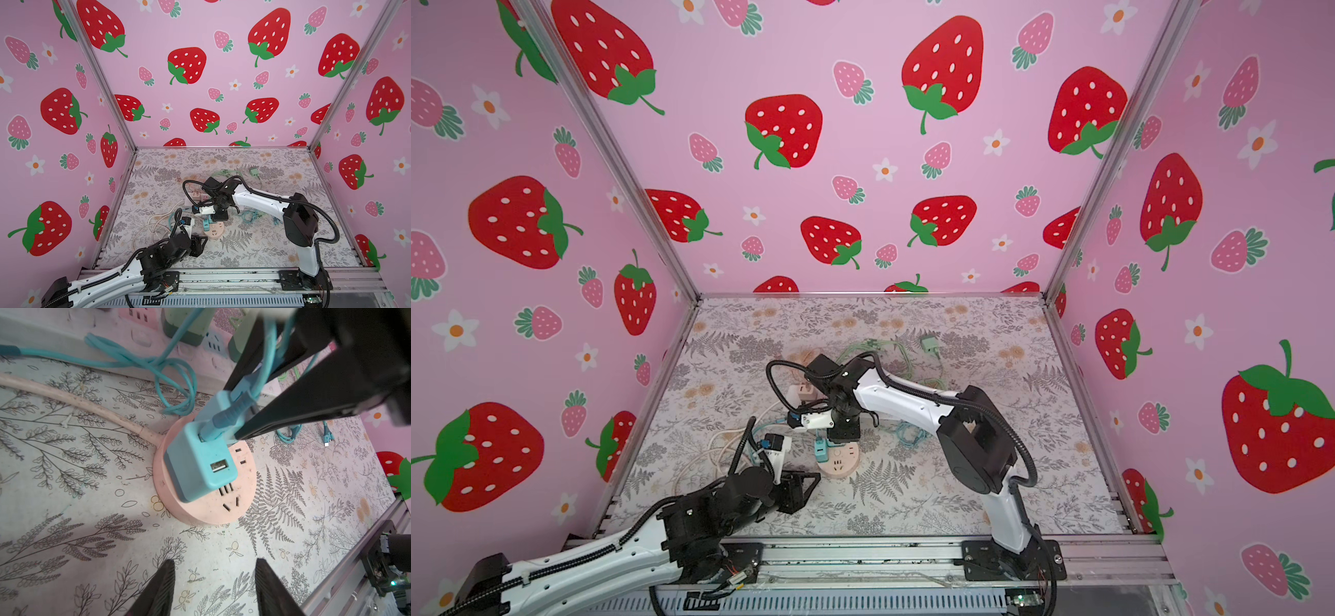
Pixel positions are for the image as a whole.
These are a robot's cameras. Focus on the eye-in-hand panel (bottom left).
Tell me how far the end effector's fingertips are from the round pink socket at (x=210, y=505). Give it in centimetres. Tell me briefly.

The distance separating the round pink socket at (x=210, y=505) from the fingertips is 5.5 cm.

